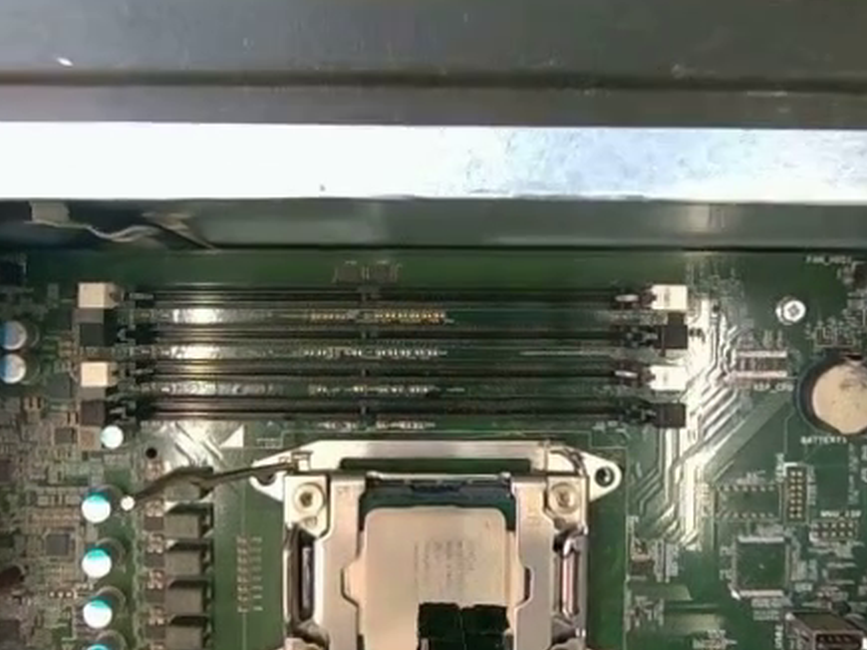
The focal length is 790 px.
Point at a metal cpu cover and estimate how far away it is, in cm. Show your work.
Location: (399, 525)
Edges: (286, 568), (584, 568)
Size in pixels = 584 − 286 = 298 px
Actual size ≈ 8.1 cm
Distance = focal length × actual size ÷ size in pixels = 790 × 8.1 ÷ 298 = 21.5 cm
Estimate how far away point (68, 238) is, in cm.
20.7
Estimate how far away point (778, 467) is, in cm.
22.1
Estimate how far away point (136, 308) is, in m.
0.212
